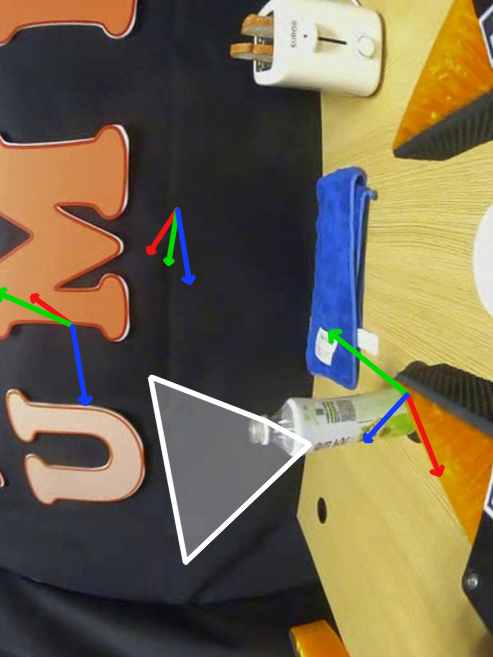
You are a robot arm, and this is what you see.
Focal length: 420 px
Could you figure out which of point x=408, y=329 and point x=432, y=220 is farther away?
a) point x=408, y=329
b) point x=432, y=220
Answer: a
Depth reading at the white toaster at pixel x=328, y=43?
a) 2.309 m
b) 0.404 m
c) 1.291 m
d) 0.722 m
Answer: b
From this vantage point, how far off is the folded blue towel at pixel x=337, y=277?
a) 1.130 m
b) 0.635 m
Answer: b
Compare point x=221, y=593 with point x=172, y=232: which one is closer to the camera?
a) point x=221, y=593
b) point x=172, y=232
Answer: b
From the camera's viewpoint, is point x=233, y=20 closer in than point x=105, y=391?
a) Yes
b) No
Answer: a
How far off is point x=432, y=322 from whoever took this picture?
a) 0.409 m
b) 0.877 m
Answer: a
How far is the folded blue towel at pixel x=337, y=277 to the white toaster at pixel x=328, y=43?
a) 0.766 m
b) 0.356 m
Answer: b
